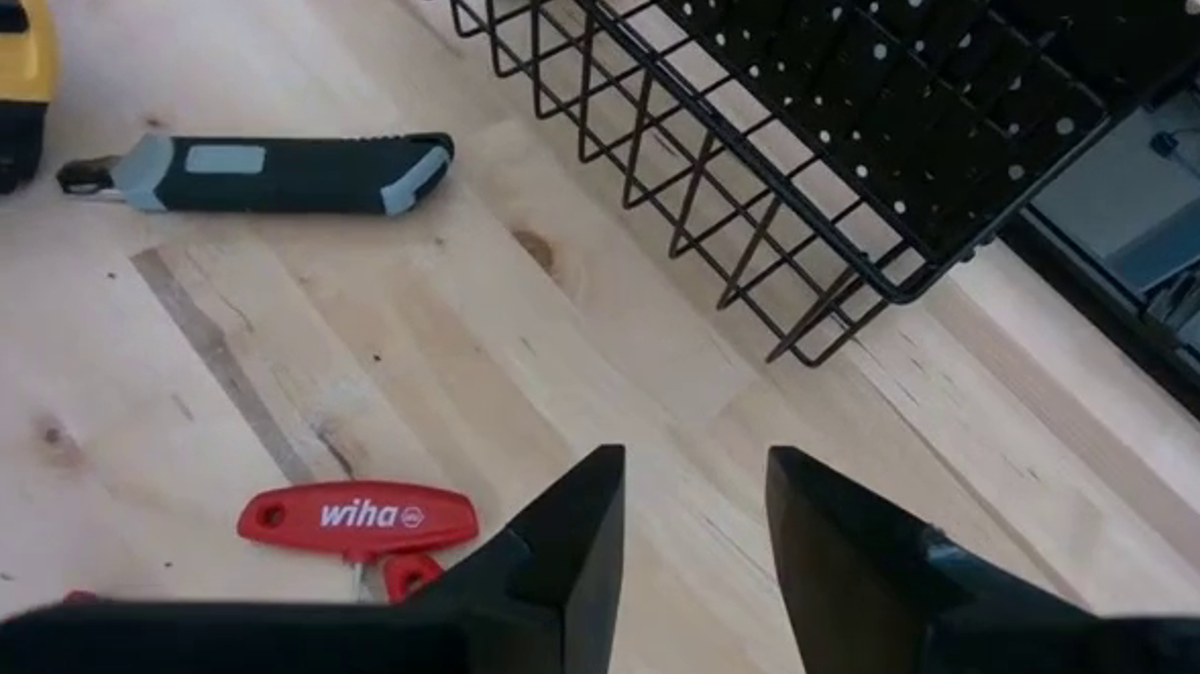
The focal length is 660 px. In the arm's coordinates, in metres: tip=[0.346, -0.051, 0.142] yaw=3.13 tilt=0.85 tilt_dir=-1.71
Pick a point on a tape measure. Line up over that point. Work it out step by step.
Tape measure: at (19, 47)
Going straight down, the gripper lands at: (605, 595)
Offset right in the picture ≈ -0.218 m
Offset up in the picture ≈ 0.167 m
Picture right, in the arm's axes = (cos(yaw), sin(yaw)) = (cos(3.13), sin(3.13)) = (-1.000, 0.012)
Picture up, in the arm's axes = (-sin(yaw), cos(yaw)) = (-0.012, -1.000)
Move = offset right * picture right + offset up * picture up = -0.218 * (-1.000, 0.012) + 0.167 * (-0.012, -1.000) = (0.216, -0.170) m
Goal = tip + move = (0.346, -0.051) + (0.216, -0.170) = (0.562, -0.221) m
Length of the move = sqrt(0.216^2 + (-0.170)^2) = 0.275 m
Lined up before the move (within 0.02 m)? 0.275 >= 0.02, so no
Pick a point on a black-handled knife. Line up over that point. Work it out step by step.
Black-handled knife: at (182, 174)
Going straight down, the gripper lands at: (605, 595)
Offset right in the picture ≈ -0.176 m
Offset up in the picture ≈ 0.149 m
Picture right, in the arm's axes = (cos(yaw), sin(yaw)) = (cos(3.13), sin(3.13)) = (-1.000, 0.012)
Picture up, in the arm's axes = (-sin(yaw), cos(yaw)) = (-0.012, -1.000)
Move = offset right * picture right + offset up * picture up = -0.176 * (-1.000, 0.012) + 0.149 * (-0.012, -1.000) = (0.174, -0.151) m
Goal = tip + move = (0.346, -0.051) + (0.174, -0.151) = (0.520, -0.202) m
Length of the move = sqrt(0.174^2 + (-0.151)^2) = 0.230 m
Lined up before the move (within 0.02 m)? 0.230 >= 0.02, so no
